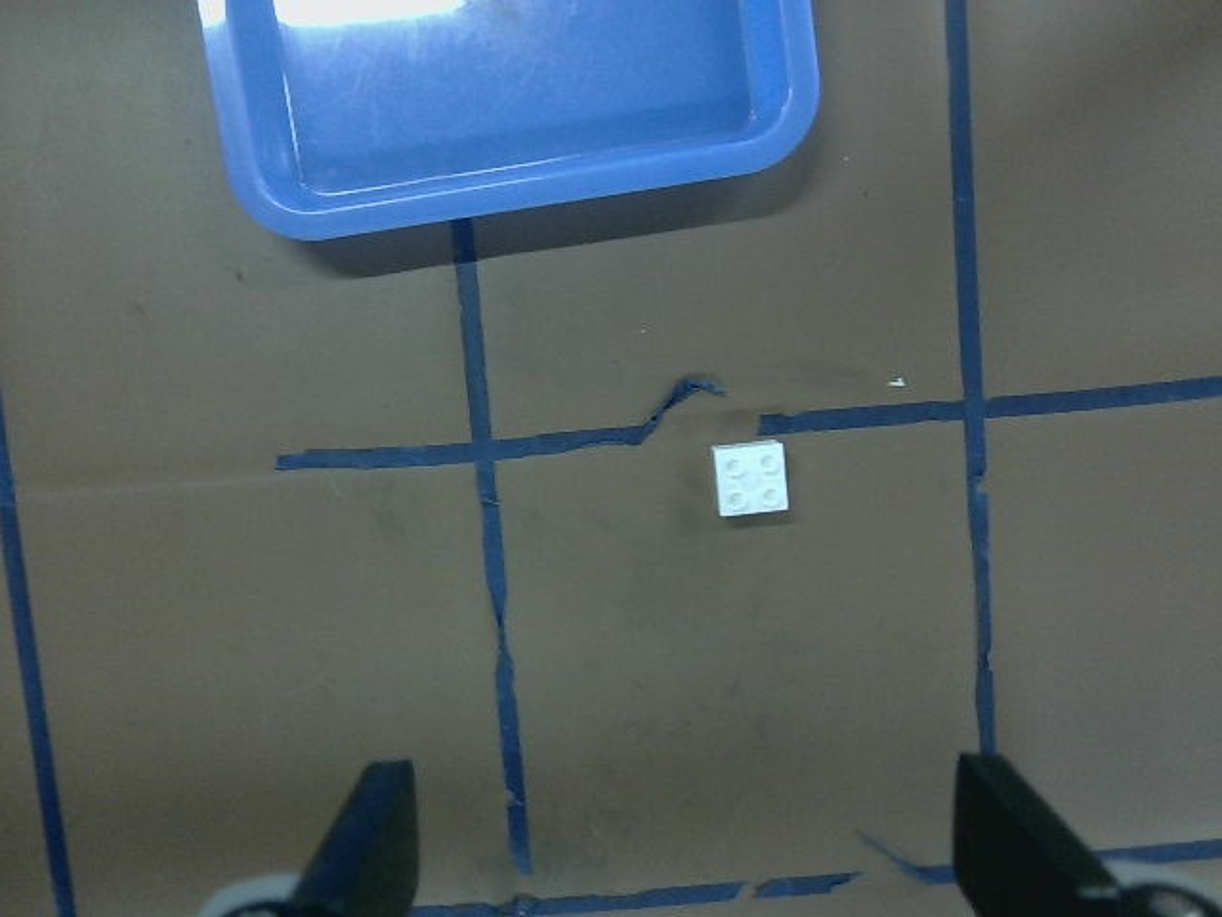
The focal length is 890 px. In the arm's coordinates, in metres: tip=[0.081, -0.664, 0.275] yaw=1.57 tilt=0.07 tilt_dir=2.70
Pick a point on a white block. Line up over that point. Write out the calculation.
White block: at (749, 469)
Where the gripper would land: (625, 548)
Error right in the picture ~ 0.059 m
Error up in the picture ~ 0.039 m
Picture right, in the arm's axes = (cos(yaw), sin(yaw)) = (cos(1.57), sin(1.57)) = (0.001, 1.000)
Picture up, in the arm's axes = (-sin(yaw), cos(yaw)) = (-1.000, 0.001)
Move = error right * picture right + error up * picture up = 0.059 * (0.001, 1.000) + 0.039 * (-1.000, 0.001) = (-0.039, 0.059) m
Target = tip + move = (0.081, -0.664) + (-0.039, 0.059) = (0.042, -0.605) m
Distance to move = sqrt((-0.039)**2 + 0.059**2) = 0.071 m
Already lined up (within 0.02 m)? 0.071 >= 0.02, so no
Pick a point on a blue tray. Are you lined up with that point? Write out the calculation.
Blue tray: at (371, 115)
Where the gripper would land: (625, 548)
Error right in the picture ~ -0.115 m
Error up in the picture ~ 0.211 m
Picture right, in the arm's axes = (cos(yaw), sin(yaw)) = (cos(1.57), sin(1.57)) = (0.001, 1.000)
Picture up, in the arm's axes = (-sin(yaw), cos(yaw)) = (-1.000, 0.001)
Move = error right * picture right + error up * picture up = -0.115 * (0.001, 1.000) + 0.211 * (-1.000, 0.001) = (-0.211, -0.115) m
Target = tip + move = (0.081, -0.664) + (-0.211, -0.115) = (-0.130, -0.779) m
Distance to move = sqrt((-0.211)**2 + (-0.115)**2) = 0.240 m
Lined up (within 0.02 m)? 0.240 >= 0.02, so no
